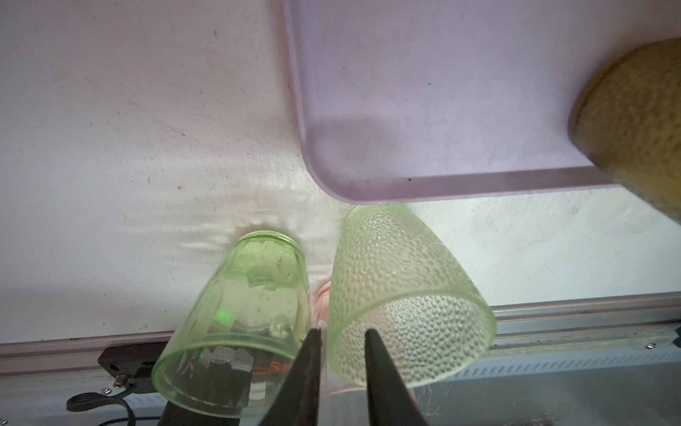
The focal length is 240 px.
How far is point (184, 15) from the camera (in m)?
0.10
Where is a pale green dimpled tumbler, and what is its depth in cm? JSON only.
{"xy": [402, 280], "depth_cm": 9.0}
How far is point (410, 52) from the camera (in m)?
0.11
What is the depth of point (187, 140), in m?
0.13
